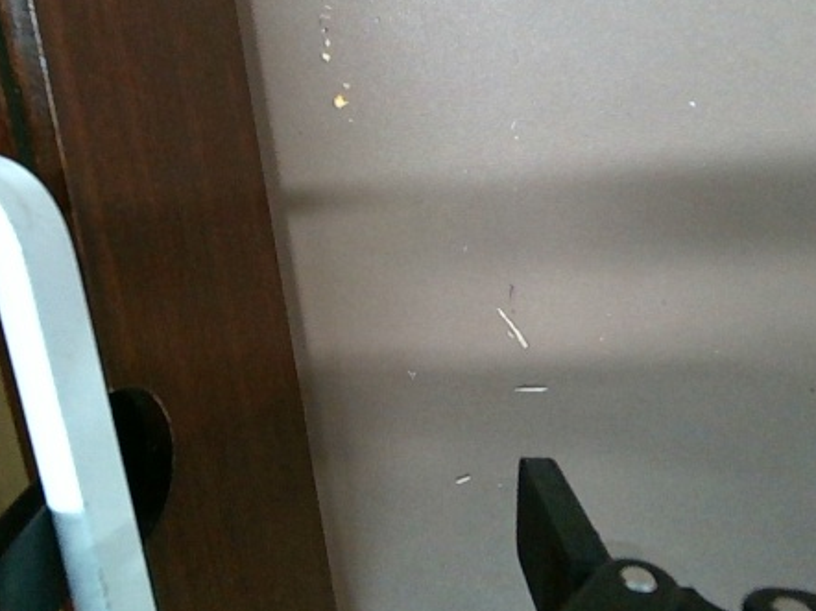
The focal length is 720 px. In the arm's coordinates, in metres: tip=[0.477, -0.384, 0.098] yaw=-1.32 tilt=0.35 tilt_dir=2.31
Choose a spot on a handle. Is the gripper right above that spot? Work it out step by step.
Handle: pixel (37, 344)
Spot straight below the gripper: (414, 303)
Offset right in the image ≈ -0.025 m
Offset up in the image ≈ 0.053 m (as if seen from straight overhead; perspective puts the point's pixel below the landing spot)
Image right, in the arm's axes = (cos(yaw), sin(yaw)) = (cos(-1.32), sin(-1.32)) = (0.248, -0.969)
Image up, in the arm's axes = (-sin(yaw), cos(yaw)) = (0.969, 0.248)
Move = offset right × image right + offset up × image up = -0.025 × (0.248, -0.969) + 0.053 × (0.969, 0.248) = (0.045, 0.037) m
Target = tip + move = (0.477, -0.384) + (0.045, 0.037) = (0.522, -0.347) m
Length of the move = √(0.045² + 0.037²) = 0.058 m
Lined up (within 0.02 m)? 0.058 ≥ 0.02, so no
